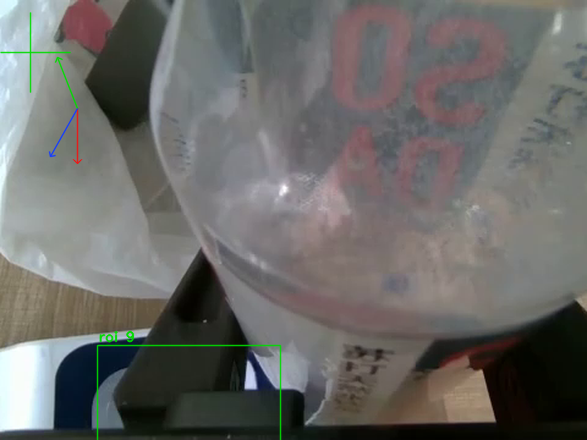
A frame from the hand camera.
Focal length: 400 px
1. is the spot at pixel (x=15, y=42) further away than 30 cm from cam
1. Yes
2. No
2.
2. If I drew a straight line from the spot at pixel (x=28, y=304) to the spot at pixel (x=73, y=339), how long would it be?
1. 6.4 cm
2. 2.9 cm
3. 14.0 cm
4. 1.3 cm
1.
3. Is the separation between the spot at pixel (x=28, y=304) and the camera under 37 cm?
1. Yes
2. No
1.
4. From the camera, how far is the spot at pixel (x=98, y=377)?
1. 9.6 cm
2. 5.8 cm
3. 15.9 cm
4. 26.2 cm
3.
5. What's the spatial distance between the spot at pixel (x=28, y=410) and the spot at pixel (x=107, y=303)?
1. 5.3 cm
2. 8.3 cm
2.
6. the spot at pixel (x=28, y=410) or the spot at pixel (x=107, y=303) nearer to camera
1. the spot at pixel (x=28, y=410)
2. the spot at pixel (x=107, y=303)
1.
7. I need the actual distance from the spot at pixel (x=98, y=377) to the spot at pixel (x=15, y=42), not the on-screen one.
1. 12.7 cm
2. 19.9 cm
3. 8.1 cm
1.
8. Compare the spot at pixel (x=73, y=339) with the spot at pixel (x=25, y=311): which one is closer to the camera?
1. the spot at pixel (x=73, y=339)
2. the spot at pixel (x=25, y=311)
1.
